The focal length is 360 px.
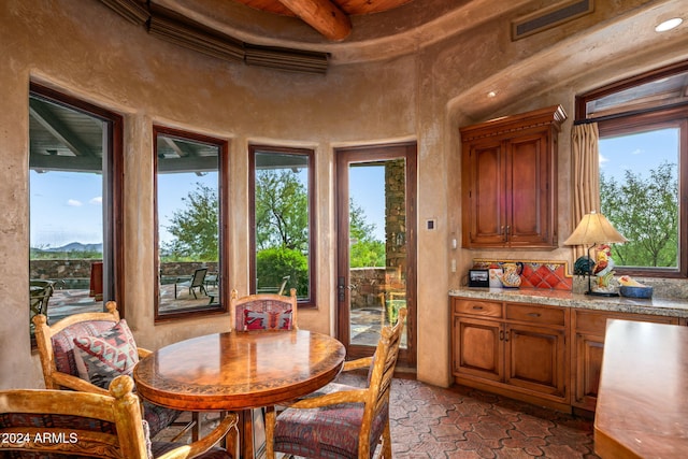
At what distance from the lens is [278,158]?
4066 millimetres

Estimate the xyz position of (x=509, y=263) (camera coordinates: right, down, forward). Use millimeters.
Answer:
(1690, 352, 3656)

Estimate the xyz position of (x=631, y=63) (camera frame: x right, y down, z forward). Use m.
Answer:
(2.50, -1.44, 3.11)

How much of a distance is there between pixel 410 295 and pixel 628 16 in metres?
2.94

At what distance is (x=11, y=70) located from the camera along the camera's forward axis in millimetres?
2219

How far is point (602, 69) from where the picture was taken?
10.7 feet

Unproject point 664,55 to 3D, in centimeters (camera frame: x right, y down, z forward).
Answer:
(264, -143, 293)

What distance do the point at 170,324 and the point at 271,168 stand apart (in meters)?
1.90

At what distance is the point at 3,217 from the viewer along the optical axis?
7.10 ft

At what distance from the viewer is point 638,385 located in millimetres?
1046

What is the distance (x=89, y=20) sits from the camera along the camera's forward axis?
2.68 metres

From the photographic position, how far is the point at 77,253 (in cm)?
284

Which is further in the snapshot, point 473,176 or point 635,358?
point 473,176

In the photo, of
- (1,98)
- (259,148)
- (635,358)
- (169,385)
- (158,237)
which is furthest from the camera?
(259,148)

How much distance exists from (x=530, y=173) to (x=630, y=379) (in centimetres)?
266

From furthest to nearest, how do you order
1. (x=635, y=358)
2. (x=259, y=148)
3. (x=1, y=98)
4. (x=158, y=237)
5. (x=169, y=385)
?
(x=259, y=148) > (x=158, y=237) > (x=1, y=98) > (x=169, y=385) > (x=635, y=358)

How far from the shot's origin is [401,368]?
3.95m

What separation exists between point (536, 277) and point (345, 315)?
6.76ft

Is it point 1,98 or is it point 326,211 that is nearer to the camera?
point 1,98

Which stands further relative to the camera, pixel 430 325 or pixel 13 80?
pixel 430 325

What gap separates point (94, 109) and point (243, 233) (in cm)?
164

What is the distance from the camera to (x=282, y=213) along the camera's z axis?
4.06 meters

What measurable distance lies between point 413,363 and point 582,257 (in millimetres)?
1983
